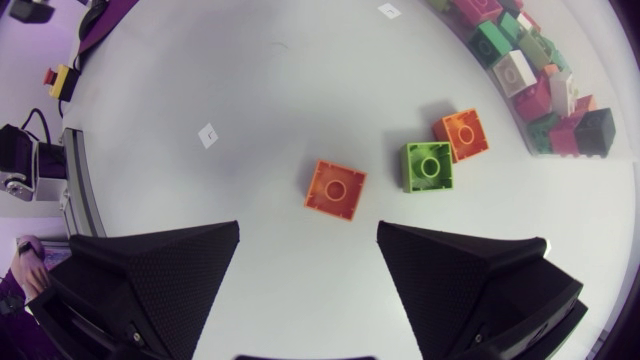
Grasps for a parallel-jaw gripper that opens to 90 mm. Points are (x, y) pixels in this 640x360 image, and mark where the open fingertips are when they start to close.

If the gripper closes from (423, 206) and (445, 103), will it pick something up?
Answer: Yes

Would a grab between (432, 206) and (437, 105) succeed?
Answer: Yes

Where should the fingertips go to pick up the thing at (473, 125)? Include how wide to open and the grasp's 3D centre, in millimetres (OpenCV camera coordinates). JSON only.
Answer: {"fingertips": [[418, 110], [457, 200]], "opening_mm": 72, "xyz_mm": [92, -9, 144]}

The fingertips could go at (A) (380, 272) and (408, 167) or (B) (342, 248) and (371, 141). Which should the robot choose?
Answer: B

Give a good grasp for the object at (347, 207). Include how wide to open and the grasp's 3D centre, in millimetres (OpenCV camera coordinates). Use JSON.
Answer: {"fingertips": [[299, 177], [373, 201]], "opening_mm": 54, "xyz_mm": [17, 14, 154]}

